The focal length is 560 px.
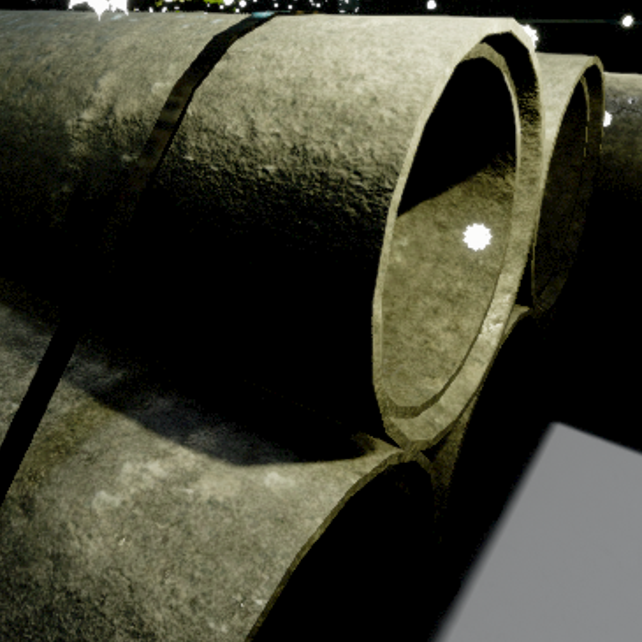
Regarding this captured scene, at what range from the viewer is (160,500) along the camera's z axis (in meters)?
2.23

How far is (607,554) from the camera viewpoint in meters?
4.61

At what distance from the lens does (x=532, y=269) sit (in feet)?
12.4

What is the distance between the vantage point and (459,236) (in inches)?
144

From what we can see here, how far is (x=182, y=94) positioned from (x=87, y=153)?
63 centimetres

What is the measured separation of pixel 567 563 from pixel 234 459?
3349 mm

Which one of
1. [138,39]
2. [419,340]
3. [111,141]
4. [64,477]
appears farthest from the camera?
[419,340]

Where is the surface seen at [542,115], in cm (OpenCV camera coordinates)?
(130, -120, 305)

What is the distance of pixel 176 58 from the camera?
2.57 m

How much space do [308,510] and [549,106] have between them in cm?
292

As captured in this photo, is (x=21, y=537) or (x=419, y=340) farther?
(x=419, y=340)

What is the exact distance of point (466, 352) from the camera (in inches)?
133

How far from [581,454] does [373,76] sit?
496 centimetres

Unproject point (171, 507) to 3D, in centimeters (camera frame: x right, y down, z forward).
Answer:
(-53, 65, 220)

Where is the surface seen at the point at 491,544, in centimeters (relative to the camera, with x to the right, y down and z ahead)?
(135, 169, 465)

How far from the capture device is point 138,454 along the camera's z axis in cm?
239

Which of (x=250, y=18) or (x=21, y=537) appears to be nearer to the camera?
(x=21, y=537)

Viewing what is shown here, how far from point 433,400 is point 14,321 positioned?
2363mm

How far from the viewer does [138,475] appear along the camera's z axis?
232cm

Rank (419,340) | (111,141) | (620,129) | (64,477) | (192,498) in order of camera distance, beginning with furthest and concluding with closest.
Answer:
(620,129), (419,340), (111,141), (64,477), (192,498)

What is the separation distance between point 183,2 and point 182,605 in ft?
117

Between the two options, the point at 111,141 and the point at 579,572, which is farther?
the point at 579,572

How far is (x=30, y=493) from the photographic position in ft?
7.82
